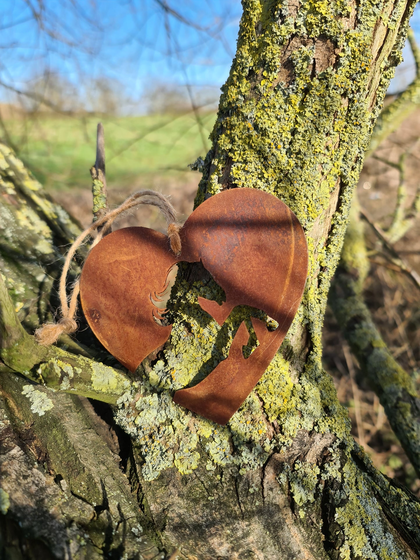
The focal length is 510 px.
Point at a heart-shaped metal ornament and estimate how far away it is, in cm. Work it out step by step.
Position in the image: (231, 260)
Opposite edges: (91, 329), (307, 250)
Apparent size = √((307 − 91)² + (329 − 250)²) = 230 px
Physical size ≈ 11.7 cm
Depth = focal length × physical size ÷ apparent size = 510 × 11.7 ÷ 230 = 25.9 cm
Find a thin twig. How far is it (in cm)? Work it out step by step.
Position in the image: (100, 182)
Opposite edges: (98, 122), (102, 236)
Apparent size = √((102 − 98)² + (236 − 122)²) = 114 px
Physical size ≈ 6.6 cm
Depth = focal length × physical size ÷ apparent size = 510 × 6.6 ÷ 114 = 29.5 cm
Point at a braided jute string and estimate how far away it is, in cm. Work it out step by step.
Position in the image: (105, 221)
Opposite edges: (36, 337), (161, 195)
Apparent size = √((161 − 36)² + (337 − 195)²) = 189 px
Physical size ≈ 9.9 cm
Depth = focal length × physical size ÷ apparent size = 510 × 9.9 ÷ 189 = 26.7 cm
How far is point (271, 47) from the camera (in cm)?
25.4
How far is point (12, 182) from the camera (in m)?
0.38
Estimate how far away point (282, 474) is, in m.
0.26
